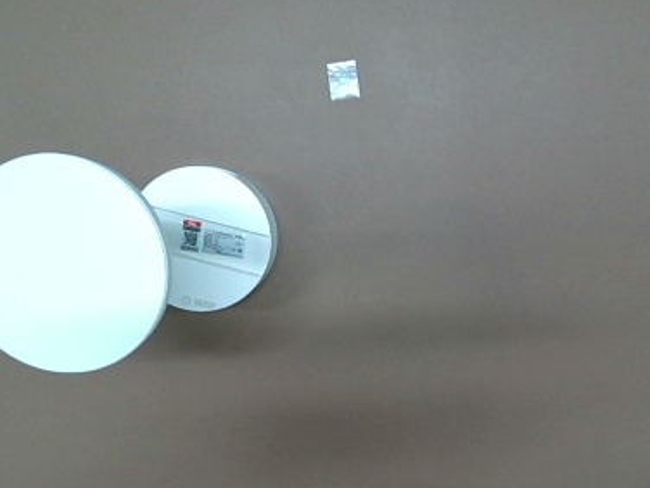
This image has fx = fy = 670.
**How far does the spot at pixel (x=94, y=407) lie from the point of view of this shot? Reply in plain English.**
It's roughly 23.6 inches from the lens.

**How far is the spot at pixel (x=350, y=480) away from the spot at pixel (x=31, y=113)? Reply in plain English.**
I'd say 16.3 inches.

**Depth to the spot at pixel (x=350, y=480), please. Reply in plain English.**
Maybe 23.2 inches.

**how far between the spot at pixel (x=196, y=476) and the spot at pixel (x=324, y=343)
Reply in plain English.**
Approximately 6.7 inches.

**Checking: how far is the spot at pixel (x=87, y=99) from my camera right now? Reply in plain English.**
The camera is 22.6 inches from the spot at pixel (x=87, y=99).

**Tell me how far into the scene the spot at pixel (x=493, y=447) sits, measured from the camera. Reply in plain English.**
It's 22.7 inches away.

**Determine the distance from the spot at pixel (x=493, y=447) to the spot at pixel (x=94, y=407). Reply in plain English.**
14.1 inches or so.

